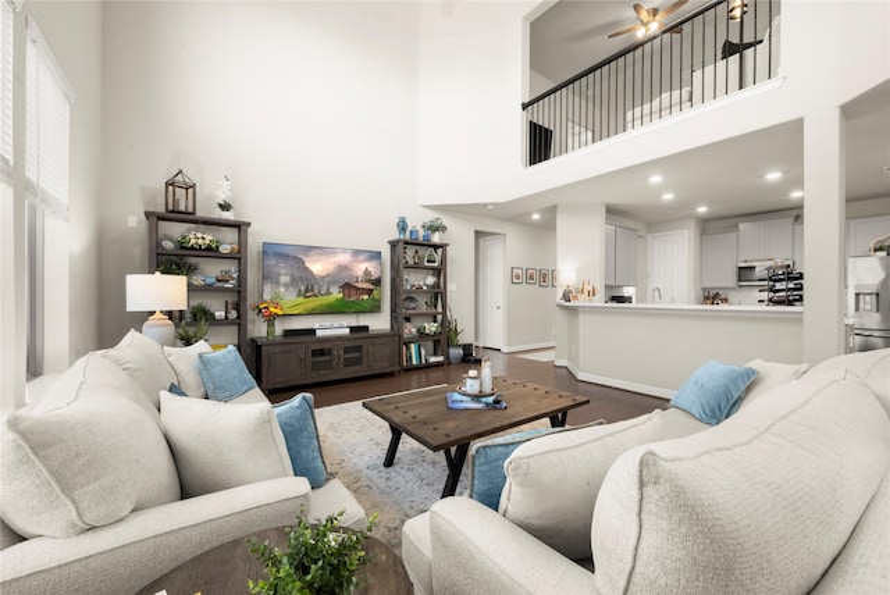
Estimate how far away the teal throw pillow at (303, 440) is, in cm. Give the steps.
Endpoints: (294, 396), (312, 488)
True span ≈ 34.5 cm
Span in the image = √((312 − 294)² + (488 − 396)²) = 94 px
Focal length ≈ 370 px
Depth = focal length × true span / span in the image = 370 × 34.5 / 94 = 135.8 cm
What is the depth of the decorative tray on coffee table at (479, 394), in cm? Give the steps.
Endpoints: (455, 391), (497, 394)
True span ≈ 27.9 cm
Span in the image = √((497 − 455)² + (394 − 391)²) = 42 px
Depth = focal length × true span / span in the image = 370 × 27.9 / 42 = 245.8 cm
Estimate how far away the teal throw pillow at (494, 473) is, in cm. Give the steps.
Endpoints: (547, 428), (492, 509)
True span ≈ 27.4 cm
Span in the image = √((547 − 492)² + (509 − 428)²) = 98 px
Depth = focal length × true span / span in the image = 370 × 27.4 / 98 = 103.4 cm
